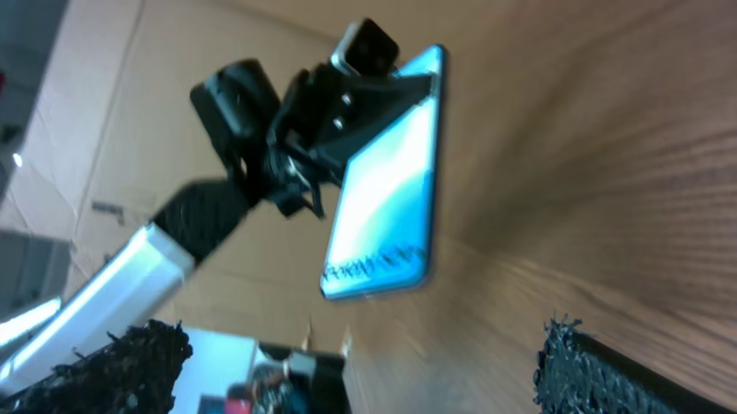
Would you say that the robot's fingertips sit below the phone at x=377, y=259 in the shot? yes
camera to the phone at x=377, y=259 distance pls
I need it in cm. 17.8
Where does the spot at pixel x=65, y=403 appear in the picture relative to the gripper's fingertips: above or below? below
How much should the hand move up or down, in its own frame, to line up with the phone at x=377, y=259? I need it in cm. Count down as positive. 2.6
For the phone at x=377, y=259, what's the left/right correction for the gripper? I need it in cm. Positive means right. 0.5
